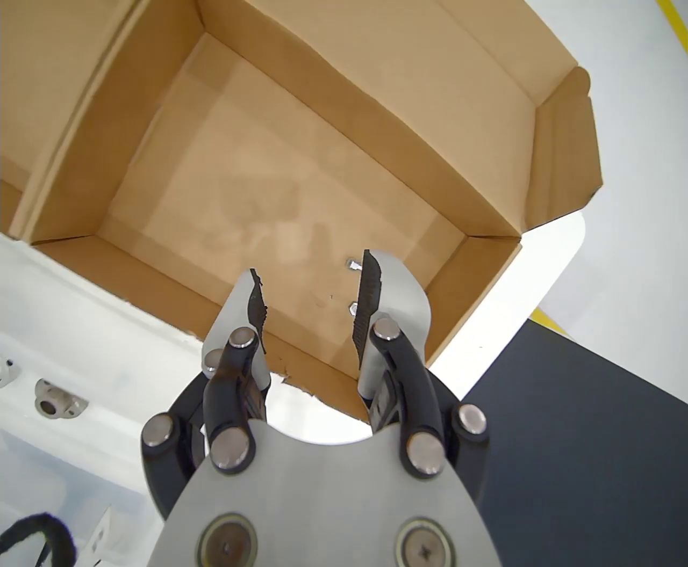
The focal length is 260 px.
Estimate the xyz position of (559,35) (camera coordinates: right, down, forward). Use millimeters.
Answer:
(336, -346, 315)

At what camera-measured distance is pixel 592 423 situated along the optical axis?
577 mm

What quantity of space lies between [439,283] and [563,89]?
0.272 metres

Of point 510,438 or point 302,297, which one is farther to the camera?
point 510,438

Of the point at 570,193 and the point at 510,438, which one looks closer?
the point at 570,193

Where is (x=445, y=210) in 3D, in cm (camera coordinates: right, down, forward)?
(11.5, -6.4, 24.7)

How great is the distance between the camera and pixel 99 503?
317 millimetres

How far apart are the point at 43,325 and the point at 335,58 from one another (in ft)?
1.179

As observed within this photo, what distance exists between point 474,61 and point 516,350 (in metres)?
0.902

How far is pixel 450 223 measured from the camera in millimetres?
264

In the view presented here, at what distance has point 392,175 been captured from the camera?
0.246 meters

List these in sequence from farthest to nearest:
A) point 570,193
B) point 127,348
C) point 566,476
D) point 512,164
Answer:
1. point 566,476
2. point 127,348
3. point 512,164
4. point 570,193

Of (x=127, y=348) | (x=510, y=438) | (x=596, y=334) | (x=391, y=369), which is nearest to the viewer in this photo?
(x=391, y=369)

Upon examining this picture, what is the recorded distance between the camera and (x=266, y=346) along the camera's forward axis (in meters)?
0.244

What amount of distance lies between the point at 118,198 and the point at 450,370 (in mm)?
397

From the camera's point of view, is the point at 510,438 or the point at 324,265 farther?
the point at 510,438

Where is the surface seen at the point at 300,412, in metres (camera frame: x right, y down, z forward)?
(-0.033, 0.164, 0.308)

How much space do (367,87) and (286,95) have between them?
8.8 cm

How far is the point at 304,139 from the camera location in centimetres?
23.2

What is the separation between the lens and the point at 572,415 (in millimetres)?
617

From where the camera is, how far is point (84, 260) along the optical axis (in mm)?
194

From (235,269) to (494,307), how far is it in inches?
11.66

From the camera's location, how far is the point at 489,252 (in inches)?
9.05
